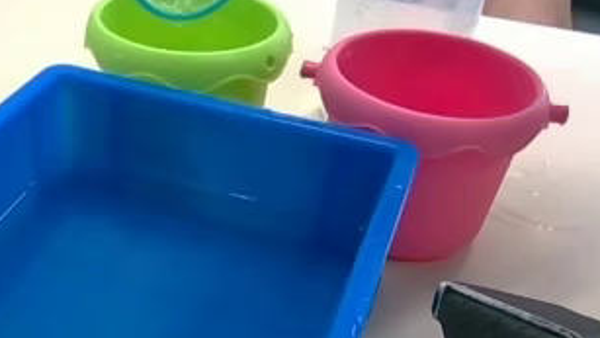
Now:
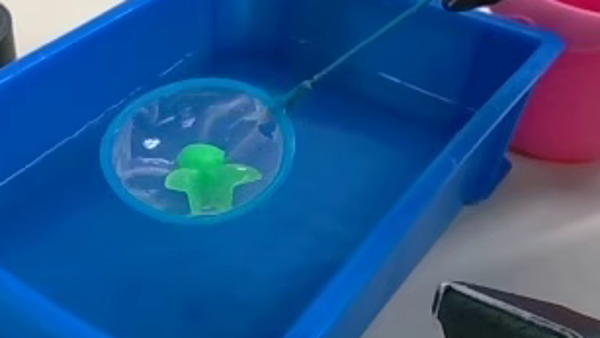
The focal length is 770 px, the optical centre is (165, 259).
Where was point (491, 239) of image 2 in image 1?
out of view
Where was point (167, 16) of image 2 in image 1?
out of view
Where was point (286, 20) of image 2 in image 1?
[118, 147]
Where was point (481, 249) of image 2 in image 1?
out of view
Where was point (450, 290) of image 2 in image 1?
on the gripper
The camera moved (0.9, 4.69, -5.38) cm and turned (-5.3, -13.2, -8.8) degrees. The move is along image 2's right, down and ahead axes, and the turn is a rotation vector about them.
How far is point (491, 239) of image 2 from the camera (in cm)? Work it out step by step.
Same point in image 1: out of view, so can't triangulate
Depth by eye ≈ 37.8 cm
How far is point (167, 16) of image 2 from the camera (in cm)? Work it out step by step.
Same point in image 1: out of view, so can't triangulate
Depth by eye ≈ 41.2 cm
